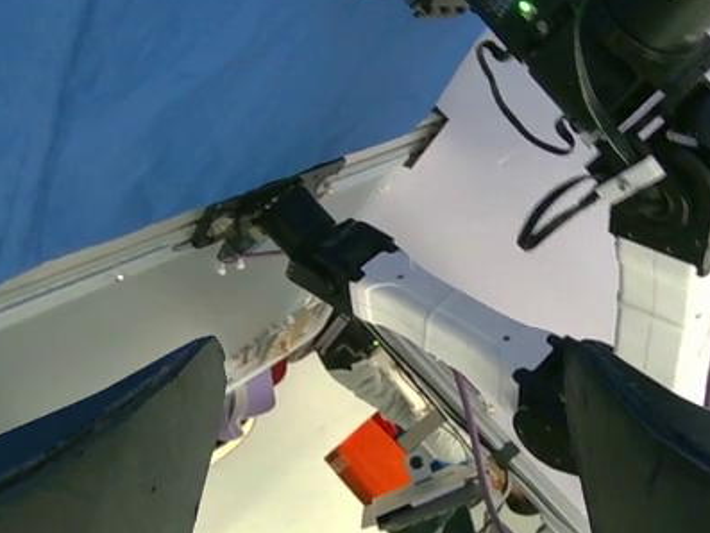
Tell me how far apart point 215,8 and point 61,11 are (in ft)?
0.34

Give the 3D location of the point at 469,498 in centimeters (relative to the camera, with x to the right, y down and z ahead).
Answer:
(16.1, 32.3, 97.0)

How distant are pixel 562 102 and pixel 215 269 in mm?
503

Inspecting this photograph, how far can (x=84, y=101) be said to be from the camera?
1.357 feet

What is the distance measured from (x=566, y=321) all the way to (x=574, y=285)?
56 millimetres

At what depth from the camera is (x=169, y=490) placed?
0.390 feet

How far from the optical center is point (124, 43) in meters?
0.40

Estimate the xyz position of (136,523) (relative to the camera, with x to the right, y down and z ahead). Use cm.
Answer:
(-3.2, 3.8, 10.6)

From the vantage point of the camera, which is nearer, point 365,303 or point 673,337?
point 673,337

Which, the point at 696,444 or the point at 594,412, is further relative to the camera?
the point at 594,412

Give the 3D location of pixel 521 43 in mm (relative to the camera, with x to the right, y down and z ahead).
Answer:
(87, -117, 363)

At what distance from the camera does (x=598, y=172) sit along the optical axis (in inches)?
13.92

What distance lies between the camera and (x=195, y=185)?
1.935 feet

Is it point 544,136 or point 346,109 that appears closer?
point 346,109

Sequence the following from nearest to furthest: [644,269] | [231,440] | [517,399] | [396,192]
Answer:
[644,269]
[517,399]
[396,192]
[231,440]

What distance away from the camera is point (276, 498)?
2864 mm

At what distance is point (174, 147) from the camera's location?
0.52 m

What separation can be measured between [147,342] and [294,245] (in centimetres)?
22.5

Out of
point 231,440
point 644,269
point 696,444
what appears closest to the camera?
point 696,444

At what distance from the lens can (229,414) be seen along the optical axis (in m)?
1.70

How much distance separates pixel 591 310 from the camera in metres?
0.91

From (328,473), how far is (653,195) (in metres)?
2.85

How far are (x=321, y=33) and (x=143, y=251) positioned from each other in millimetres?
244
